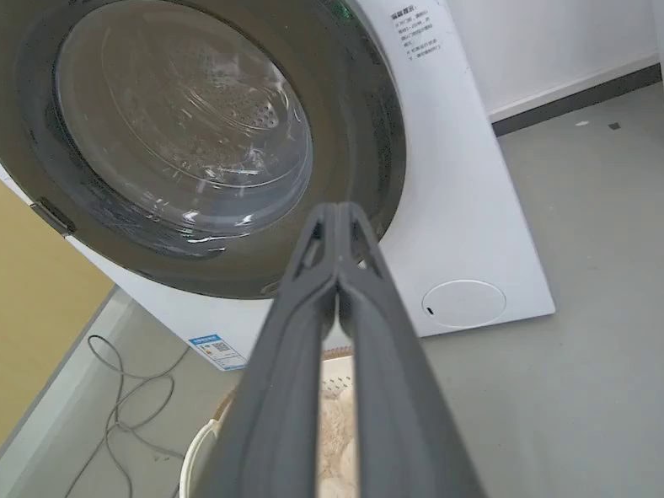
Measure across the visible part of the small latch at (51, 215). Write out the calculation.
Actual span ≈ 5.8 cm
Opposite edges: (36, 201), (71, 233)
Span in the image = √((71 − 36)² + (233 − 201)²) = 47 px
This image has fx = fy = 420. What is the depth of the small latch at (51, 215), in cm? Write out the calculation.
Distance = focal length × actual span / span in the image = 420 × 5.8 / 47 = 51.8 cm
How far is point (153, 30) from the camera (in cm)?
43.2
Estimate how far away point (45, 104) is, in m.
0.472
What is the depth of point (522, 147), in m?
0.915
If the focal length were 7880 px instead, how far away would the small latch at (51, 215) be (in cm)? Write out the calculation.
Distance = focal length × actual span / span in the image = 7880 × 5.8 / 47 = 972.4 cm
